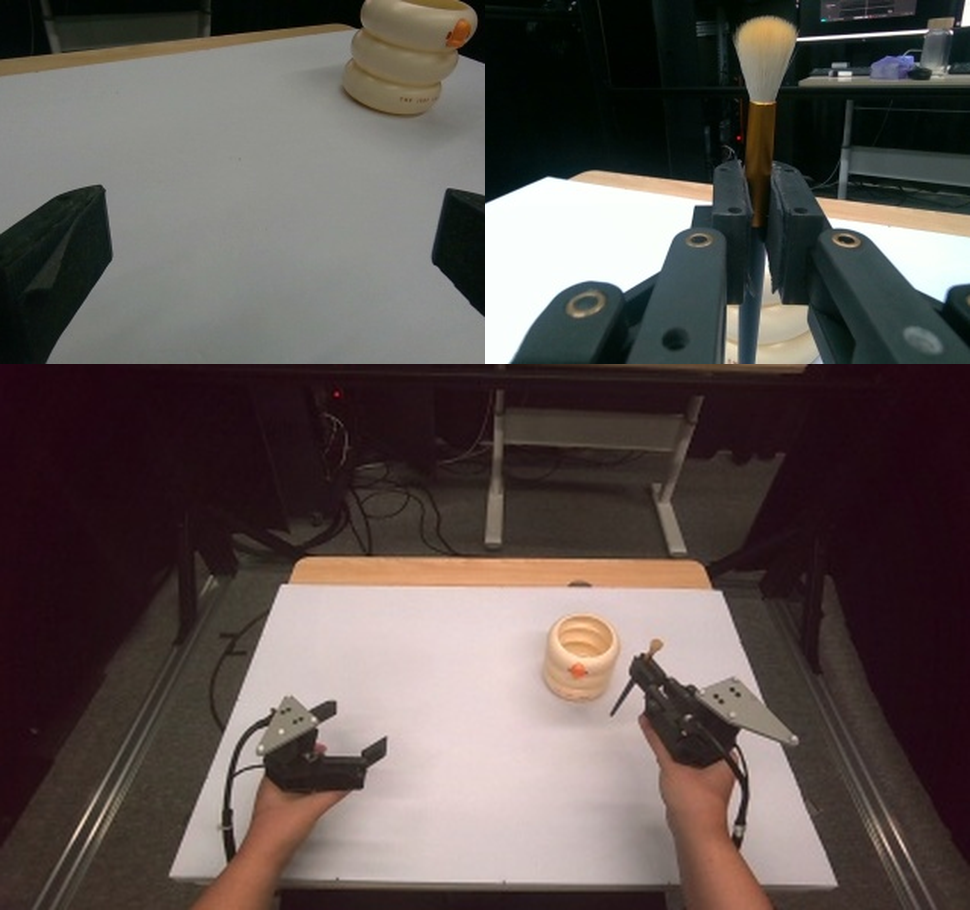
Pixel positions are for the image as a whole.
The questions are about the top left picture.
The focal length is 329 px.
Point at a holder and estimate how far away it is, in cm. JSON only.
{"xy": [405, 58], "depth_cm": 29.6}
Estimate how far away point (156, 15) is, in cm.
164.7
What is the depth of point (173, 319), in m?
0.154
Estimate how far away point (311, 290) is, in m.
0.174
